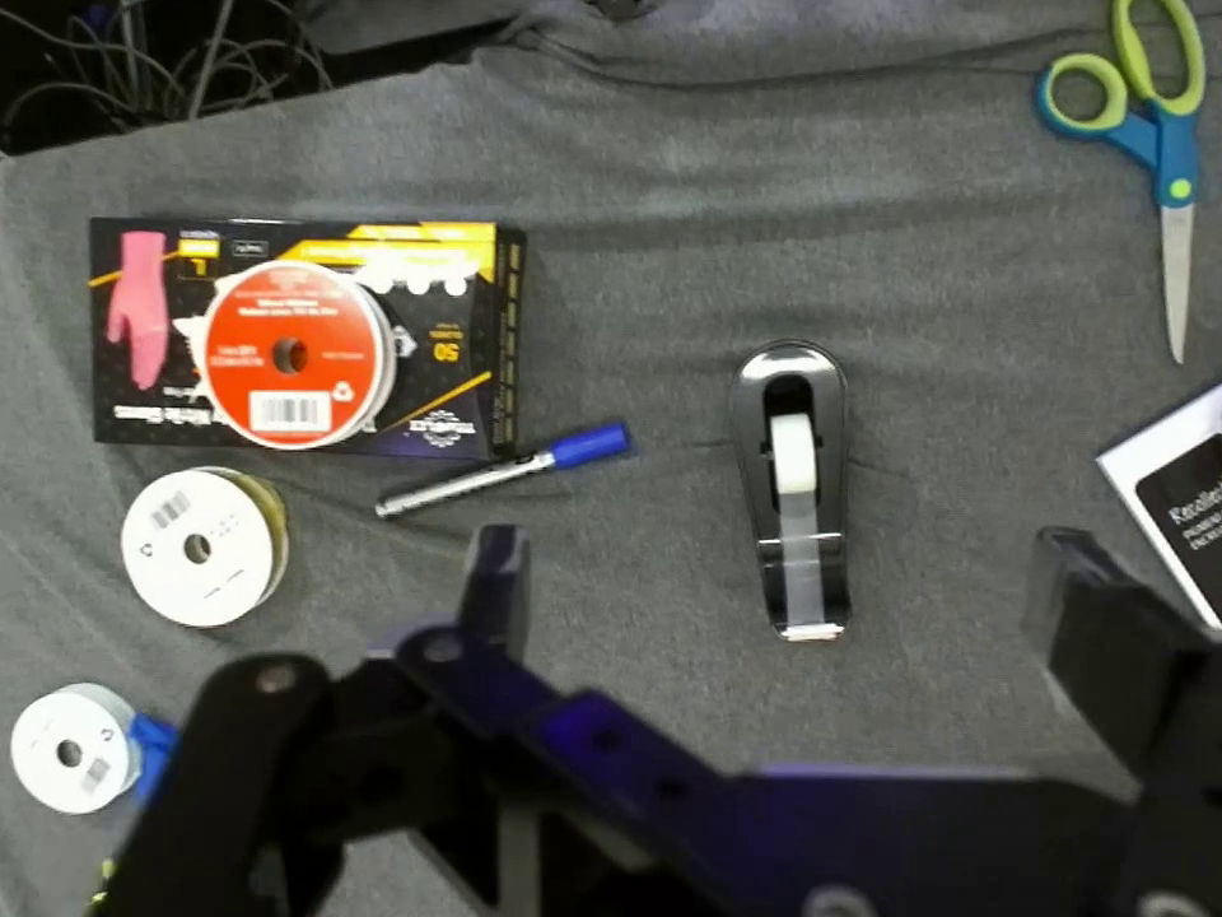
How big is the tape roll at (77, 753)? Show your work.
Real size ≈ 8.5 cm
Edge pixels: (65, 686), (85, 812)
Size in pixels = √((85 − 65)² + (812 − 686)²) = 128 px
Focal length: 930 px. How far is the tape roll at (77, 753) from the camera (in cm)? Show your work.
Depth = focal length × real size ÷ size in pixels = 930 × 8.5 ÷ 128 = 61.8 cm
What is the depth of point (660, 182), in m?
0.545
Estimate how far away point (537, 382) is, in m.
0.570
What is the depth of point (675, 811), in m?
0.081
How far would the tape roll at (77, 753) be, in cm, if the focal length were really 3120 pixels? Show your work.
Depth = focal length × real size ÷ size in pixels = 3120 × 8.5 ÷ 128 = 207.2 cm
